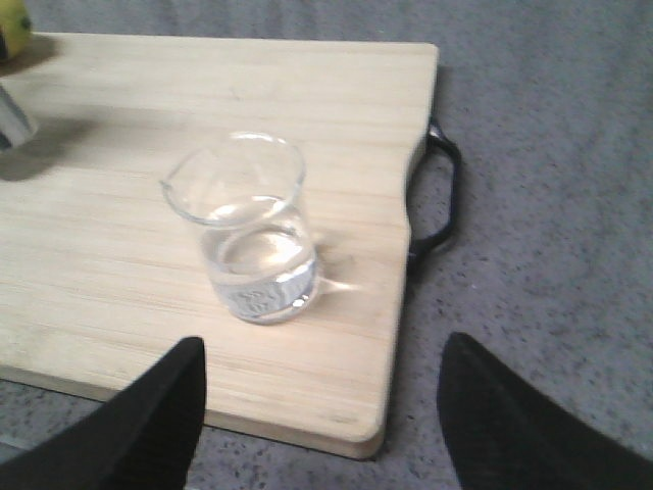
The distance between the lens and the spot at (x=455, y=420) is 10.7 cm.
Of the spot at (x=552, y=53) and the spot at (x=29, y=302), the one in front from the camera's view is the spot at (x=29, y=302).
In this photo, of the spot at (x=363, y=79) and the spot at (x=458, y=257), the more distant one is the spot at (x=363, y=79).
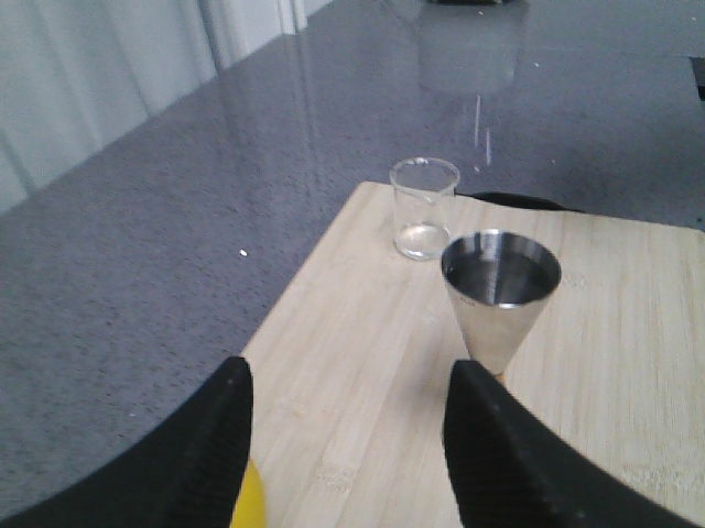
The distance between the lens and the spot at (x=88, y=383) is 35.4 cm.
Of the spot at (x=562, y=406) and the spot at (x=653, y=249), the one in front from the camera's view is the spot at (x=562, y=406).
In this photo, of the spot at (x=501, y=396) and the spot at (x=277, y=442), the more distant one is the spot at (x=277, y=442).
